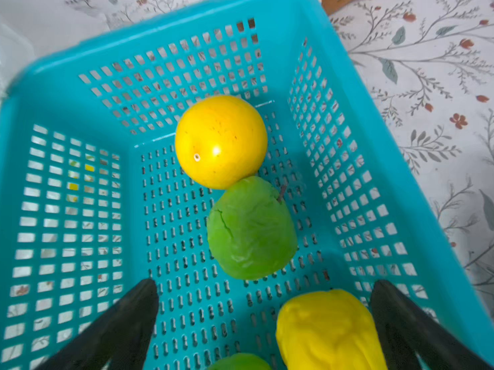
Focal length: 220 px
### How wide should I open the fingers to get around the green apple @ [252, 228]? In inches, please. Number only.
2.8

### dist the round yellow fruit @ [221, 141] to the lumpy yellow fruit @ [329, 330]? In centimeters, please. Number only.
15.3

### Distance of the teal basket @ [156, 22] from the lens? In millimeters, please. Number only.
191

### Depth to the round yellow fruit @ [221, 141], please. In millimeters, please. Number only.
199

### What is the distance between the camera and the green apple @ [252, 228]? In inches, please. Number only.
6.8

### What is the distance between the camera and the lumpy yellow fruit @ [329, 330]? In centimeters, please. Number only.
14.0

